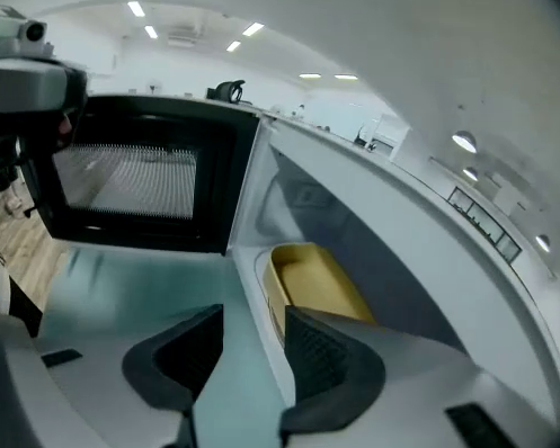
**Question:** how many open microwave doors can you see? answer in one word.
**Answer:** one

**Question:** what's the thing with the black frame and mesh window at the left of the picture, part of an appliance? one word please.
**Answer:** door

**Question:** Work out how far pixel x=195, y=71 is from the camera's viewpoint. In m, please.
**Answer:** Somewhere near 3.90 m.

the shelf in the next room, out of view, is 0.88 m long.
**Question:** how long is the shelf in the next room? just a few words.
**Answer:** 0.88 m

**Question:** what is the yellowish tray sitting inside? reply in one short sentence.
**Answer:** the yellowish tray is inside the open microwave.

**Question:** Report the depth value at the dark-windowed door @ x=134, y=179. In m, please.
**Answer:** Around 0.17 m.

